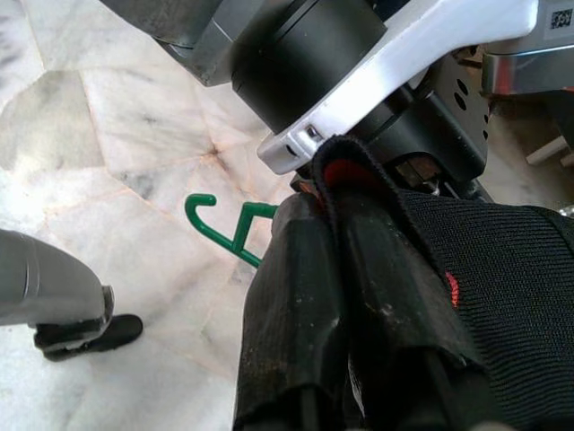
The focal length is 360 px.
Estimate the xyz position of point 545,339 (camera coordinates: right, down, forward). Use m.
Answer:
(0.068, 0.033, 0.094)

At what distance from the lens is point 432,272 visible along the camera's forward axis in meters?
0.064

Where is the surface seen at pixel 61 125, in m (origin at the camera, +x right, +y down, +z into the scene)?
(-0.511, -0.199, 0.807)

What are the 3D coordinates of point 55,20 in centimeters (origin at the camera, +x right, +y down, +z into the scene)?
(-59.7, -49.6, 91.7)

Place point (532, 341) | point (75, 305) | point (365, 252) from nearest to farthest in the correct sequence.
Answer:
point (365, 252) → point (532, 341) → point (75, 305)

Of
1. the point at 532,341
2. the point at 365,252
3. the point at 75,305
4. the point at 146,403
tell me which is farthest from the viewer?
the point at 146,403

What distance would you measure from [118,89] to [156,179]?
0.870ft

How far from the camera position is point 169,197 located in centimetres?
81.8

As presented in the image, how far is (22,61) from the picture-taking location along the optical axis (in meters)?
0.846

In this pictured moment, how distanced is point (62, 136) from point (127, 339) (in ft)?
1.553

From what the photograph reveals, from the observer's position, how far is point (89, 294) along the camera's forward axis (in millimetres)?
428

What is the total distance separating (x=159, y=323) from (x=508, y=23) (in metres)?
0.738

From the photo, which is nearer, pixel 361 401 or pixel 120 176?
pixel 361 401

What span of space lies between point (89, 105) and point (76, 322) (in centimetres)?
60.8

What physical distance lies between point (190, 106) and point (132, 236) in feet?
1.298

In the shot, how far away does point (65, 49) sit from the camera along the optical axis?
889 millimetres

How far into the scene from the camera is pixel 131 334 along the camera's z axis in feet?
2.182

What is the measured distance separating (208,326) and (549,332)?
0.710 metres

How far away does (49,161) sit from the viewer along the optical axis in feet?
2.510

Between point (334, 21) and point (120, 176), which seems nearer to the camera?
point (334, 21)

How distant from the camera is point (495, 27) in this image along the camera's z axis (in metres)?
0.091

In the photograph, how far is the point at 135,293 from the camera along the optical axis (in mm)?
714

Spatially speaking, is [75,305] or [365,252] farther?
[75,305]
